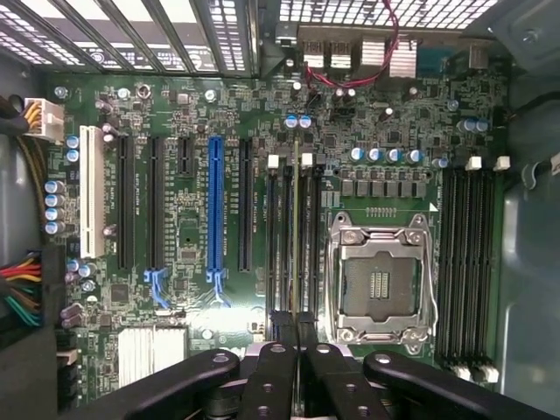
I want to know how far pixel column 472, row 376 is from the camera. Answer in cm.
24.0 cm or so.
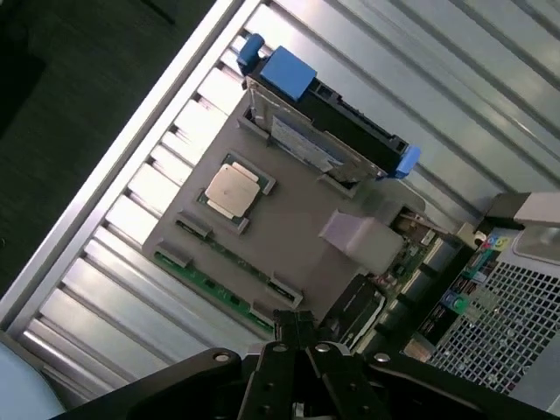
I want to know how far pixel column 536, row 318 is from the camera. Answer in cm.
24.6 cm or so.
